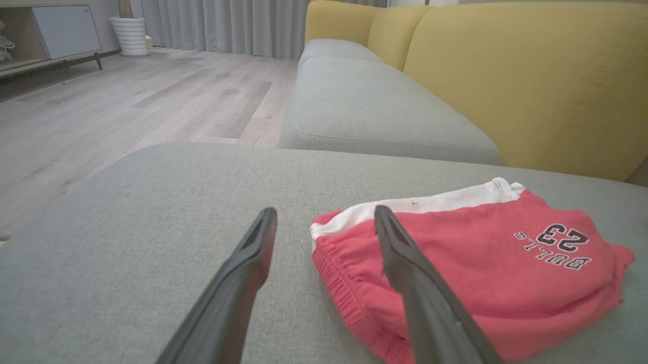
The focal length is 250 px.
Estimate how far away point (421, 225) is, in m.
0.217
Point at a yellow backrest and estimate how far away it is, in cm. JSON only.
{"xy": [534, 64], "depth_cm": 58.0}
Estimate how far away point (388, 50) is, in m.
1.715
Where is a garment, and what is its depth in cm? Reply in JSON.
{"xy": [525, 261], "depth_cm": 20.4}
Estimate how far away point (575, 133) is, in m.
0.517
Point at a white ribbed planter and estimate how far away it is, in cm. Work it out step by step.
Pixel: (129, 28)
Edges: (117, 37), (145, 34)
Apparent size = sqrt((145 - 117)**2 + (37 - 34)**2) = 28 px
Physical size ~ 28.3 cm
Distance from the camera = focal length * physical size / apparent size = 250 * 28.3 / 28 = 252.7 cm
